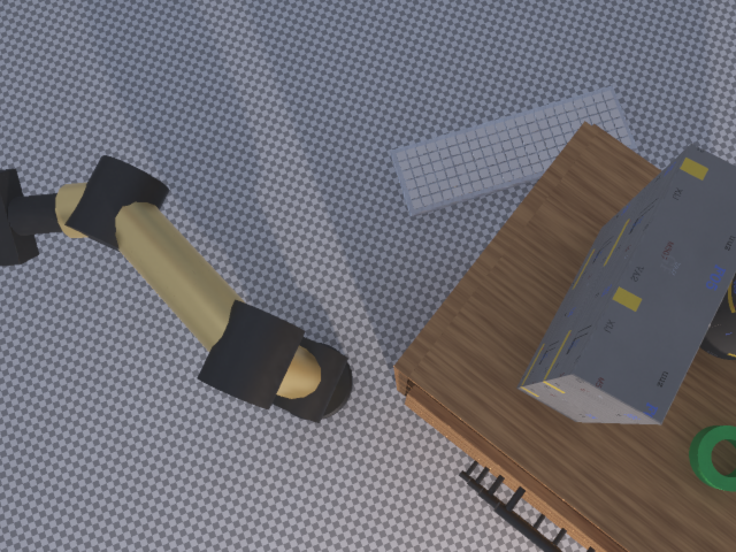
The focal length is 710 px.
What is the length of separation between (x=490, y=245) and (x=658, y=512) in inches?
10.92

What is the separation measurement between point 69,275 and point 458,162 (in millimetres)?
728

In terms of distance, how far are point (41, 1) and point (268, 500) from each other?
104.4 centimetres

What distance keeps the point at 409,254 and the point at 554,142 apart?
0.337m

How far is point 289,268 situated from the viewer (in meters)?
1.273

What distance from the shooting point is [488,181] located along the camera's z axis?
1270 mm

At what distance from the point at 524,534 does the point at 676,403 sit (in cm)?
19.3

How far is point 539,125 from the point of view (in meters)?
1.287

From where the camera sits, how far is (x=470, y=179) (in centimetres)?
127.2

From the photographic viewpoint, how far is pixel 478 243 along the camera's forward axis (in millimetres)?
1266

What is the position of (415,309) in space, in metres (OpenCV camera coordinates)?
(0.085, 0.060, 1.248)

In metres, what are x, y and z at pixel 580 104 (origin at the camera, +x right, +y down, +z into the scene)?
(0.391, -0.317, 1.291)

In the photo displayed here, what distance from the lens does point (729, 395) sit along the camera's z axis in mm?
625

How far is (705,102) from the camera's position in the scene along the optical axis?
1.299 meters

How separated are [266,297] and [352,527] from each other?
1.377 ft

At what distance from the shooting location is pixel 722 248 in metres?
0.438

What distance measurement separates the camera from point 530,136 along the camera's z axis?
1.287m

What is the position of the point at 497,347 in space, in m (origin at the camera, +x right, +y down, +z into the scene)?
(0.118, 0.066, 0.643)
